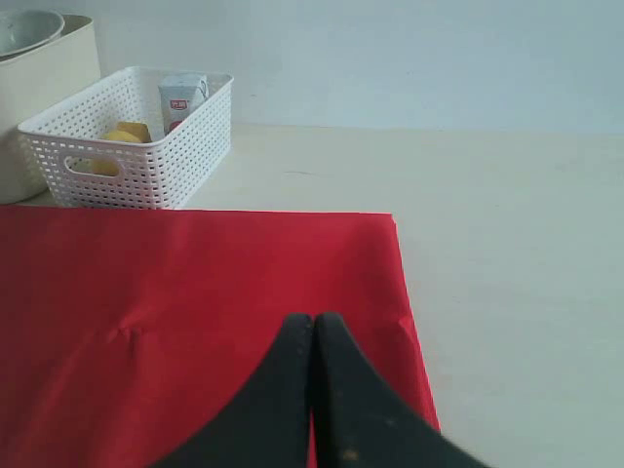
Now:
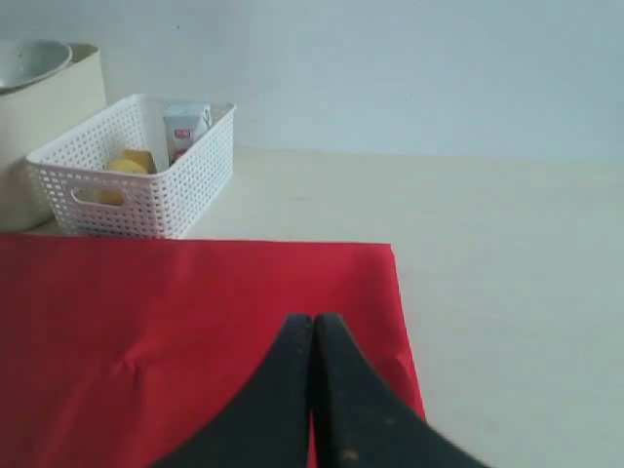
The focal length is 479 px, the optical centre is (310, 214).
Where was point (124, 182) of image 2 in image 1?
[118, 152]
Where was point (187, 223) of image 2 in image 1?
[184, 195]
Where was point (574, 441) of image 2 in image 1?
[580, 406]
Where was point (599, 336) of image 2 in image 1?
[605, 303]
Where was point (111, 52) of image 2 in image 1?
[105, 23]
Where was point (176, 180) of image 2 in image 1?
[172, 151]
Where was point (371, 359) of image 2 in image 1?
[372, 325]
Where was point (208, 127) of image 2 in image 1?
[205, 98]
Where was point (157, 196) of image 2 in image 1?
[152, 166]
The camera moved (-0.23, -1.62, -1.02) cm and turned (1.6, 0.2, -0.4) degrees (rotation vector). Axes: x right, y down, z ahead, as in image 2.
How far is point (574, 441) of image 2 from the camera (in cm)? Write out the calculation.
Match in image 1: (580, 406)
Lens distortion: small
Without the rotation = (580, 406) rotated by (-1.6, -0.2, 0.4) degrees = (580, 423)
Parallax in y = 423 − 441 = -18 px
Pixels from centre = 423 − 214 = 209 px
Depth = (focal length × move down − pixels from centre × move ahead) / parallax = (479 × (-1.62) − 209 × (-1.02)) / (-18) = (-775.98 − (-213.18)) / (-18) = -562.8 / (-18) = 31.3 cm
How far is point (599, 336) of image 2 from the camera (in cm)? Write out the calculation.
Match in image 1: (605, 303)
Lens distortion: small
Without the rotation = (605, 303) rotated by (-1.6, -0.2, 0.4) degrees = (604, 319)
Parallax in y = 319 − 336 = -17 px
Pixels from centre = 319 − 214 = 105 px
Depth = (focal length × move down − pixels from centre × move ahead) / parallax = (479 × (-1.62) − 105 × (-1.02)) / (-17) = (-775.98 − (-107.1)) / (-17) = -668.88 / (-17) = 39.3 cm
